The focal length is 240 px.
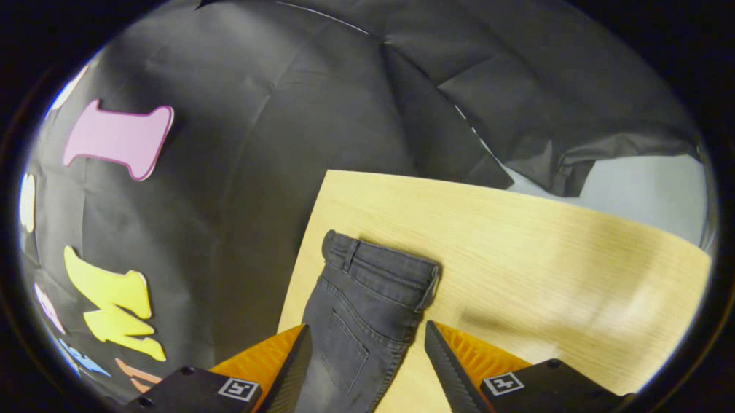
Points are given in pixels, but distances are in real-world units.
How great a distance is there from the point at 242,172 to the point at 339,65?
35.7 cm

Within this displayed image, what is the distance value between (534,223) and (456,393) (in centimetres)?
13.5

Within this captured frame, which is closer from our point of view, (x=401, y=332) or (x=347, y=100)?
(x=401, y=332)

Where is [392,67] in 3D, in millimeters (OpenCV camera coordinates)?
(65, -408, 506)

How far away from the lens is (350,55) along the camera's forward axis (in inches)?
18.05

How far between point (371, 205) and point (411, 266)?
5.90 inches

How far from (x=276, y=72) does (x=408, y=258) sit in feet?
1.72

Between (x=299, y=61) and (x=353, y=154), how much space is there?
29.8cm

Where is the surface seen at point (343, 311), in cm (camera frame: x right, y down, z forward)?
(-2.9, 14.4, 26.0)

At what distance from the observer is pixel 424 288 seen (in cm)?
19.2

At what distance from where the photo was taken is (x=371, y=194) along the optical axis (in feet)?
1.14

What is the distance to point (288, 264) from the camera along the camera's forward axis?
1.819 ft

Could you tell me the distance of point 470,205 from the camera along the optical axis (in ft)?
0.65

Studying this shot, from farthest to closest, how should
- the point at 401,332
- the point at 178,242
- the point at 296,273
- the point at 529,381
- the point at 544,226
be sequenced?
the point at 296,273 > the point at 178,242 > the point at 401,332 > the point at 544,226 > the point at 529,381

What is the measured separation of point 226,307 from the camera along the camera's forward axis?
0.46 meters

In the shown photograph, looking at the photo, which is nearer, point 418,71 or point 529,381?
point 529,381

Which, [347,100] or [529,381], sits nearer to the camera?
[529,381]

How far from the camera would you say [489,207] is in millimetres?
179

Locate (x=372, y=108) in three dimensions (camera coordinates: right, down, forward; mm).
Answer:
(12, -256, 502)

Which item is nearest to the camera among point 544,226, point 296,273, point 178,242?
point 544,226

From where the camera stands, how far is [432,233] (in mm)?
226

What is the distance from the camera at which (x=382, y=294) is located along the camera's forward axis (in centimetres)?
22.3

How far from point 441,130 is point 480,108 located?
0.16 m
